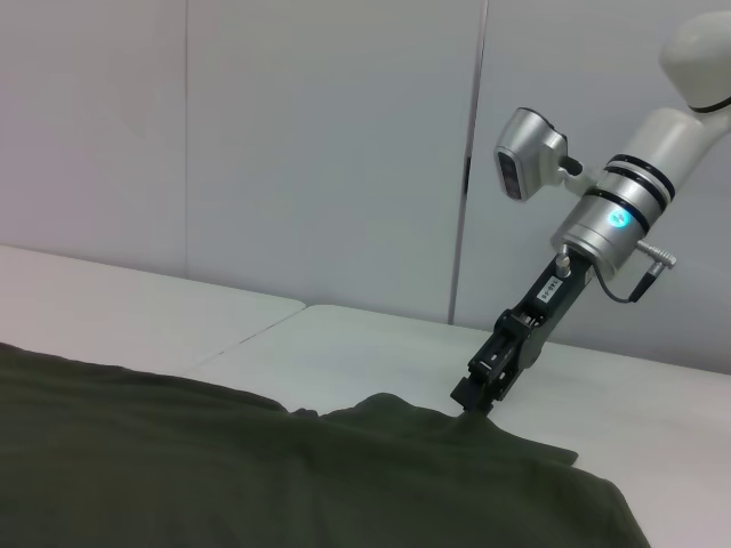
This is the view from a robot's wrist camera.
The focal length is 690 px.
Q1. Looking at this photo, what's the depth of pixel (515, 466)?
A1. 0.479 m

Q2. Looking at this photo, what's the depth of pixel (346, 496)?
A2. 0.443 m

Q3. Looking at this photo, what's the depth of pixel (457, 450)?
A3. 0.498 m

Q4. Looking at this photo, what's the depth of pixel (508, 111)?
A4. 0.760 m

Q5. Looking at this photo, what's the depth of pixel (57, 370)?
A5. 0.608 m

